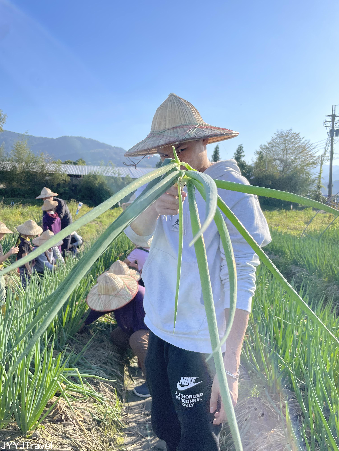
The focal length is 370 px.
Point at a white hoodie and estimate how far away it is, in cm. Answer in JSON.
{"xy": [190, 272], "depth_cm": 145.2}
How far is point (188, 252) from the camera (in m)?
1.46
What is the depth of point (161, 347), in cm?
163.3
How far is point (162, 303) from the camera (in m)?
1.54
